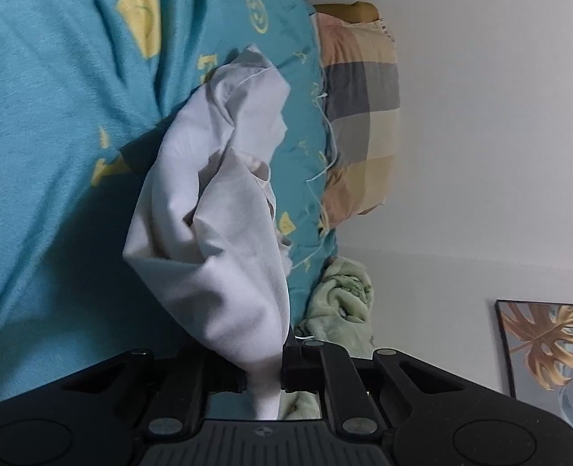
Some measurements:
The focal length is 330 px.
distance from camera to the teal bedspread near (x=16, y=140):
12 centimetres
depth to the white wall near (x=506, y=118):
111 centimetres
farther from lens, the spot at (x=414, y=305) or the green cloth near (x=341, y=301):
the spot at (x=414, y=305)
